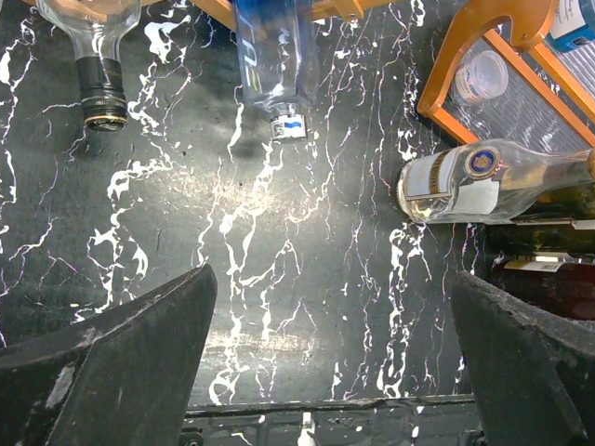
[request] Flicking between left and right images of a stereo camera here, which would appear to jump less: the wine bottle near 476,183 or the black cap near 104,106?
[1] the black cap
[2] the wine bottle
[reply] 2
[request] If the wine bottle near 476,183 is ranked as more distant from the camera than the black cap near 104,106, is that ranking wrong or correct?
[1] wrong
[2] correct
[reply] 2
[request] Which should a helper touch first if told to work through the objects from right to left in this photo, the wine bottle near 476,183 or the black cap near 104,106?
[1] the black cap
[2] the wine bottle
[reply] 2
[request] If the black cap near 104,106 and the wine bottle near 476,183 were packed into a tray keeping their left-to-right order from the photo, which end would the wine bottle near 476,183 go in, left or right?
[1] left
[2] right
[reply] 2
